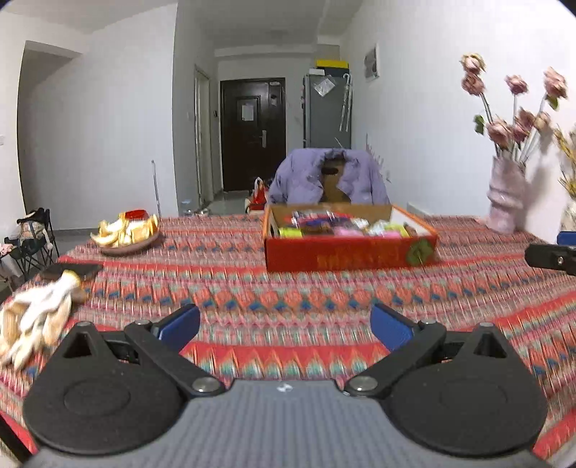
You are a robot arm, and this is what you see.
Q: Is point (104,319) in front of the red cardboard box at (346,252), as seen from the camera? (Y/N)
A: Y
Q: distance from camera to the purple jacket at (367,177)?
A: Close to 4.4 ft.
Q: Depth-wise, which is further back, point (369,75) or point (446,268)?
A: Farther: point (369,75)
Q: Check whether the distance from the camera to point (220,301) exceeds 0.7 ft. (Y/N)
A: Y
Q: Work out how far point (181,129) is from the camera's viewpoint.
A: Roughly 9.1 ft.
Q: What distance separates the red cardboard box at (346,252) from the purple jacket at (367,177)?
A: About 3.3 ft apart.
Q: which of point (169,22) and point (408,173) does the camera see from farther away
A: That would be point (169,22).
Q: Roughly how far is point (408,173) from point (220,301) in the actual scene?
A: Around 5.3 ft, point to point.
